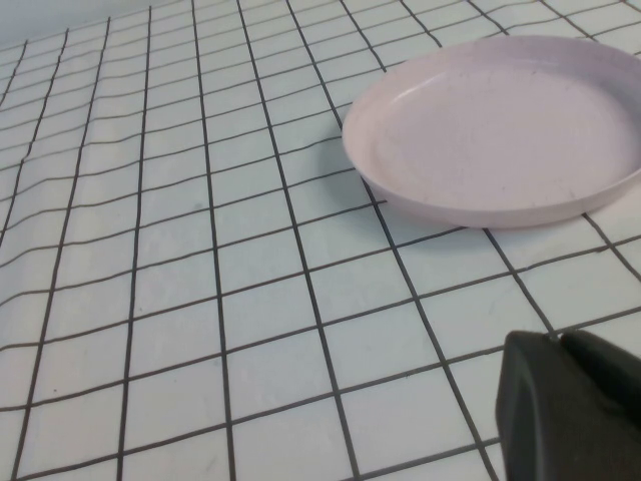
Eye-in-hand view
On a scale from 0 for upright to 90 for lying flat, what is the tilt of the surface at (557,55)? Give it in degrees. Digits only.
44
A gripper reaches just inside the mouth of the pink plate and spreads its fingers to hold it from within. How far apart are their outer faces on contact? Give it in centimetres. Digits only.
17
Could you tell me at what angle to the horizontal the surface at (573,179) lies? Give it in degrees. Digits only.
1
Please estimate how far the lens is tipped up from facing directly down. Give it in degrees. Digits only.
48
